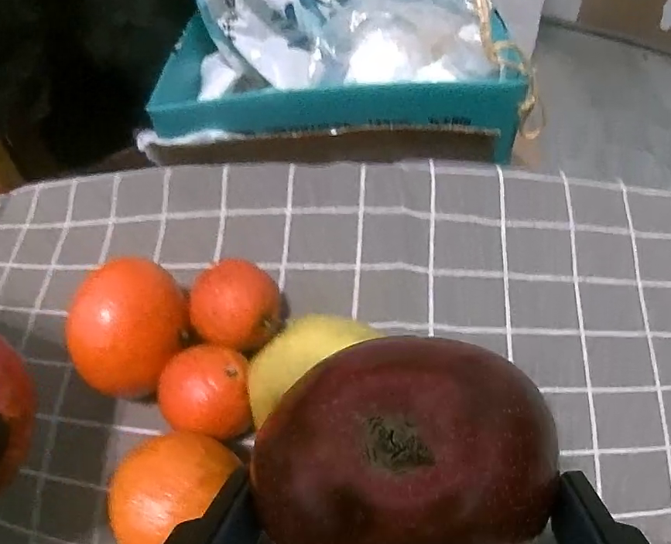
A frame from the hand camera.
Estimate, in the real 3D scene, the distance from the cloth located at column 622, row 320 to the darker red apple located at column 405, row 470. 20.6 centimetres.
Depth estimate for the darker red apple located at column 405, row 470, please. 7.6 centimetres.
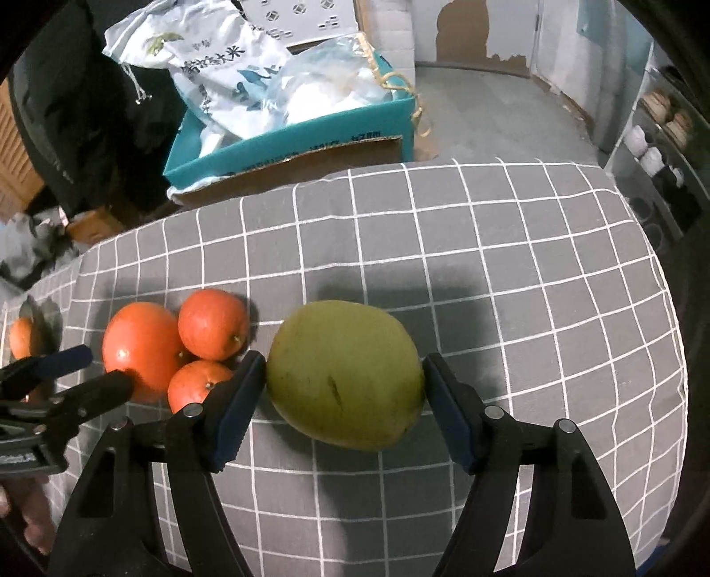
Estimate, in the real 3D scene, the distance from the yellow-green fruit located at column 344, row 373 to the spot at column 178, row 231. 18.9 centimetres.
Depth estimate for the yellow-green fruit located at column 344, row 373, please. 9.3 centimetres.
